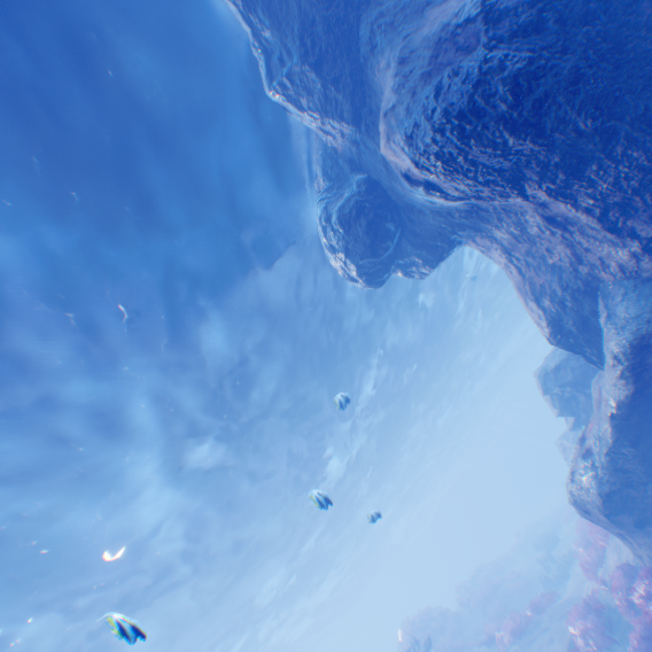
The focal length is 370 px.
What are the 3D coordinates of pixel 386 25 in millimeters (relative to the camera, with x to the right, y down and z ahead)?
(1151, -5657, 6957)

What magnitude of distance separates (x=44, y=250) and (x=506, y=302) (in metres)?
34.7

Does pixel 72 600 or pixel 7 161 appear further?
pixel 72 600

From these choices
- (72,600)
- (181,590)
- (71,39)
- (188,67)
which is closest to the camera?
(71,39)

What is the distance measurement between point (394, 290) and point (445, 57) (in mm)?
13340

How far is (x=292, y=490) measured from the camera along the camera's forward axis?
21.8 meters

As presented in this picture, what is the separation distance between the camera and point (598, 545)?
12.9 meters

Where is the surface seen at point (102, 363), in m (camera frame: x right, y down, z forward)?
(-5.93, 1.00, 10.05)

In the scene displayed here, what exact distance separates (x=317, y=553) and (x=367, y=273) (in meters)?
29.7

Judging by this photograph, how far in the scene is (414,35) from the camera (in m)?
6.42

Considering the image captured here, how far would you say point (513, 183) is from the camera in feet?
20.2

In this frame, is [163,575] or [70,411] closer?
[70,411]

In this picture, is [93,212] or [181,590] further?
[181,590]

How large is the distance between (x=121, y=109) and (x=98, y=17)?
1.43 m

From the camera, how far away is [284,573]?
27.7 metres

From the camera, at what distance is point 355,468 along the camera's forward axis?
27.4 m

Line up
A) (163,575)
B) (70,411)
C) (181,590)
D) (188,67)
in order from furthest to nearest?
1. (181,590)
2. (163,575)
3. (70,411)
4. (188,67)

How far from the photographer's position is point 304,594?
113 ft

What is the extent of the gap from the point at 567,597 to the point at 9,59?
23992 millimetres

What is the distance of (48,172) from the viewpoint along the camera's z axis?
7439 millimetres

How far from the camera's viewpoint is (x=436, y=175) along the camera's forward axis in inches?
251

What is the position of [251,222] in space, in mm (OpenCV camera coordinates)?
(-2175, -3081, 11057)

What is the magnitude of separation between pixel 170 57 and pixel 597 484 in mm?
13594
